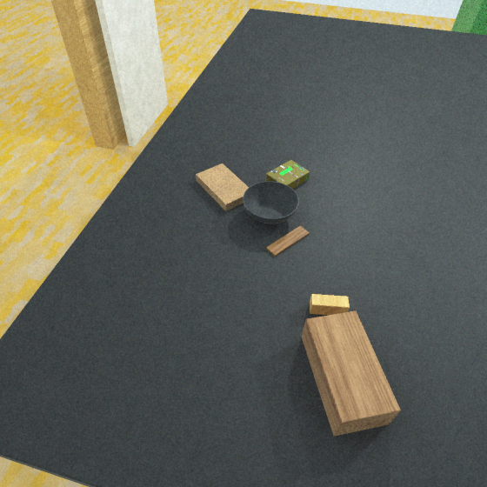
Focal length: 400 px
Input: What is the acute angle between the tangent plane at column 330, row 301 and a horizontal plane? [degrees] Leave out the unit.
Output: 1
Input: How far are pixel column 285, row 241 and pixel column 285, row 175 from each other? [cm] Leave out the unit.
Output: 20
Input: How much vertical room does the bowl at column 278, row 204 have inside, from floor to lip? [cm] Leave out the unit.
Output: 4
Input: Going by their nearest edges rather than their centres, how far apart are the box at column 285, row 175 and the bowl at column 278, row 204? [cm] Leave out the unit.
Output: 3
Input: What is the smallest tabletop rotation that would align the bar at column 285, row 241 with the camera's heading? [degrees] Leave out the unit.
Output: 49
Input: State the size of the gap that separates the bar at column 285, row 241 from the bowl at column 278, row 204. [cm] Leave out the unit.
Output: 3
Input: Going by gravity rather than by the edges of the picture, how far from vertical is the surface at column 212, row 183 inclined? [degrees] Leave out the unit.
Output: 89
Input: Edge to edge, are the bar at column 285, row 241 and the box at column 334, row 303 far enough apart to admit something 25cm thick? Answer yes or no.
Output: no
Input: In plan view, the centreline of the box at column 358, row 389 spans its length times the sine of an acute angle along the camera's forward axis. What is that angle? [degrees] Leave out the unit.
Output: 79
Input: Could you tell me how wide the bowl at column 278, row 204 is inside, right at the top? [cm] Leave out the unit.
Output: 12
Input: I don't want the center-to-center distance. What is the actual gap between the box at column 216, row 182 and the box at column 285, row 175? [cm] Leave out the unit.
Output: 6
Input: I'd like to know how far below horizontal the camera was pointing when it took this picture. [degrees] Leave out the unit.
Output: 48
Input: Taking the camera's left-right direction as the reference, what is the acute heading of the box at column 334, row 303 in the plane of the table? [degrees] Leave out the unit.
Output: 4
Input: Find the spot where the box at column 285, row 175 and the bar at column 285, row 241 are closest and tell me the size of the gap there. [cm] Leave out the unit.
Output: 11
